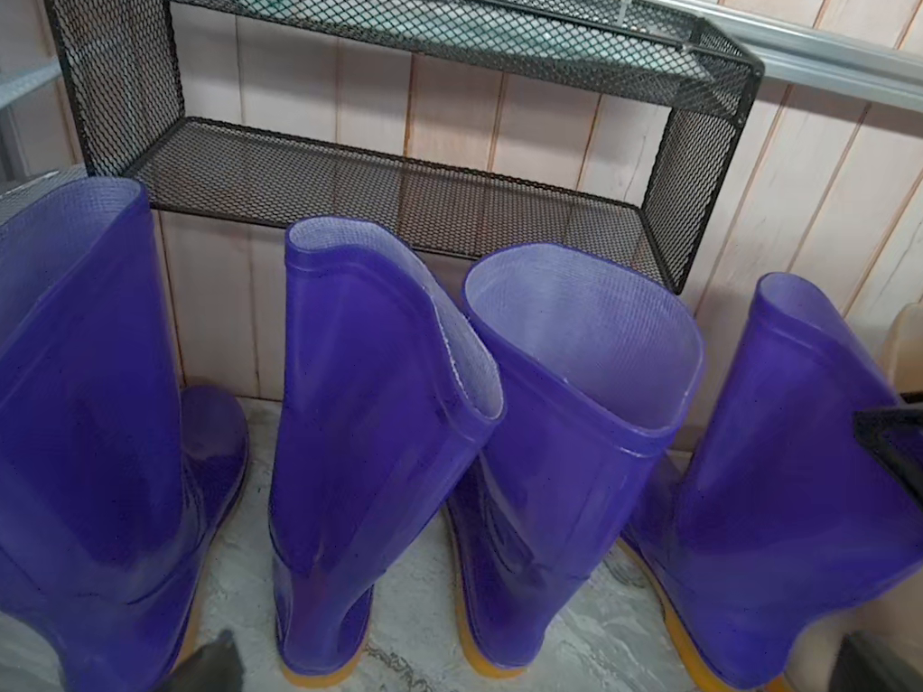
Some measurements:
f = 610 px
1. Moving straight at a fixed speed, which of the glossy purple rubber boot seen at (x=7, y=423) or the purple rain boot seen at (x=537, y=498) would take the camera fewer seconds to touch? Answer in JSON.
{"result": "the glossy purple rubber boot"}
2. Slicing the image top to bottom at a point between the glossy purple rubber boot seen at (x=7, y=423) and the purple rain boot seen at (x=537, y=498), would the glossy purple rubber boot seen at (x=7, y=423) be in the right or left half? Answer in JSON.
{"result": "left"}
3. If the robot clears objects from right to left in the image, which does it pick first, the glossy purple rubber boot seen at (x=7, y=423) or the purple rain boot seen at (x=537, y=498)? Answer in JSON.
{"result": "the purple rain boot"}
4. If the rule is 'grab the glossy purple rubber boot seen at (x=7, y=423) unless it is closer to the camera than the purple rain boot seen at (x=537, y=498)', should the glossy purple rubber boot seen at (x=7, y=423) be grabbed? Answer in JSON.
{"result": "no"}
